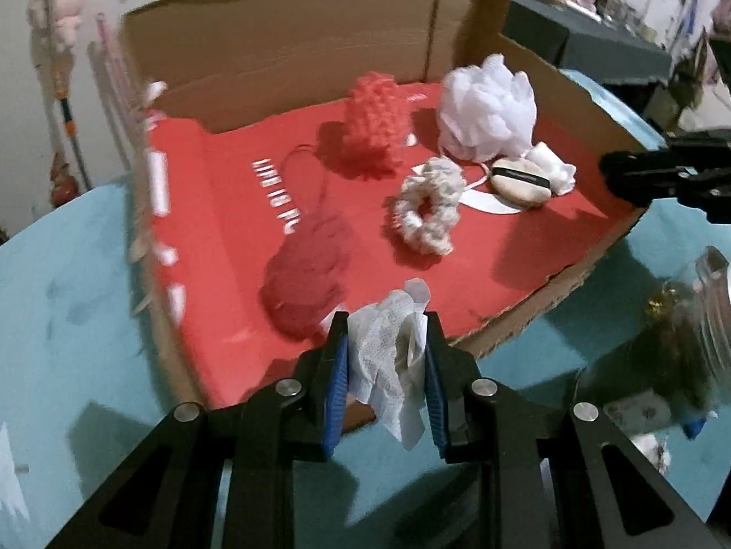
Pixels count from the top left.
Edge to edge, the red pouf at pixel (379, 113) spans five centimetres.
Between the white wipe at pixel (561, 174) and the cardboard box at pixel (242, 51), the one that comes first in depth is the cardboard box.
